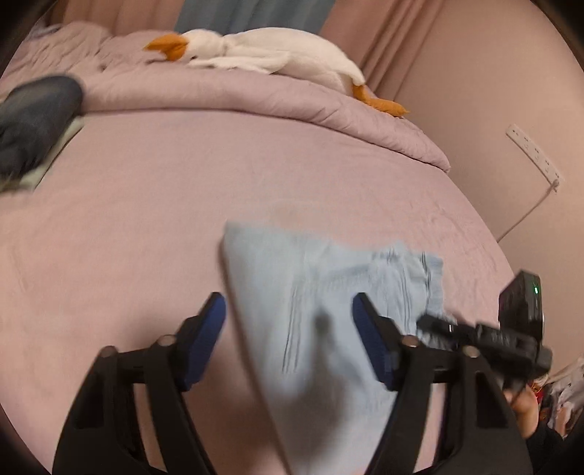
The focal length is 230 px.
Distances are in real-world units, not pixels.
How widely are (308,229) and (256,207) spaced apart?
0.063 m

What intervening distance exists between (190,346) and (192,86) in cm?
43.7

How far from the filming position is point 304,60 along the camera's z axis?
1.565 feet

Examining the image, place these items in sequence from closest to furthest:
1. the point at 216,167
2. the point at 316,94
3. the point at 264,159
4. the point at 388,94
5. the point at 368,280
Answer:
the point at 368,280, the point at 216,167, the point at 264,159, the point at 316,94, the point at 388,94

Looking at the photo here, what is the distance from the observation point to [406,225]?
33.7cm

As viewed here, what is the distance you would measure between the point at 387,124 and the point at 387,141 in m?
0.064

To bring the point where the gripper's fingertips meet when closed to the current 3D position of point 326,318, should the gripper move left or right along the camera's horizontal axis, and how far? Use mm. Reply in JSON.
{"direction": "right", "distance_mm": 25}

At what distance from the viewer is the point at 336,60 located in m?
0.514

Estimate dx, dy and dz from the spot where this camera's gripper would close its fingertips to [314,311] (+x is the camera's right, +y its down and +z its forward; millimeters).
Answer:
(16, 17, 25)

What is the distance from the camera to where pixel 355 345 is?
14.9 cm

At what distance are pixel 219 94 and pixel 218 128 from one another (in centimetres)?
9.2

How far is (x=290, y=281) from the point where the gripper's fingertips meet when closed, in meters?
0.027

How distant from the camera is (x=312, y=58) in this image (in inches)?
18.96

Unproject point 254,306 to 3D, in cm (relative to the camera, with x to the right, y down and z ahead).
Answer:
(-2.6, 4.6, 14.6)

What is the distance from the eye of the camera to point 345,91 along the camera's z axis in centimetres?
59.2

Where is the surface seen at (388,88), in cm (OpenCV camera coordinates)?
(64.5, -101.0, 115.3)

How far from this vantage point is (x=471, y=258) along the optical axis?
14.32 inches

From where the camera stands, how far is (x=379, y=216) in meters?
0.325

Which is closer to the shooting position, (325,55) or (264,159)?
(264,159)

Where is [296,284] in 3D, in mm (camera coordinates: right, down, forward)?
(3, 33, 158)

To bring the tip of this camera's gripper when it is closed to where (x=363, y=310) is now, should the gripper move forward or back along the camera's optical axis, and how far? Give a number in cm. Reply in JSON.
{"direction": "back", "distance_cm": 2.9}

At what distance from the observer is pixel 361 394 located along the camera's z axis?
0.128m

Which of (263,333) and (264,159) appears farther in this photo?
(264,159)

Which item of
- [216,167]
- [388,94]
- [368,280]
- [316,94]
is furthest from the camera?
[388,94]

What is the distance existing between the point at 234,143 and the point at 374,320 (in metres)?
0.316

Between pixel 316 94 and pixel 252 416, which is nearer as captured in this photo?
pixel 252 416

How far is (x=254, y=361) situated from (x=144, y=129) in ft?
1.170
